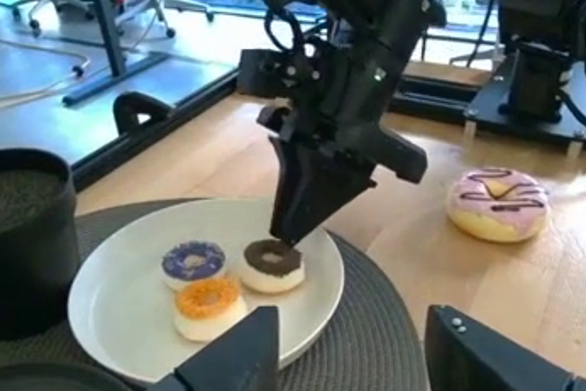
### which way from the gripper is the pink-and-chocolate donut in the image, left or right?
Right

### Assess: does a 600 mm forward motion of the gripper leave the fingertips short of the pink-and-chocolate donut?
No

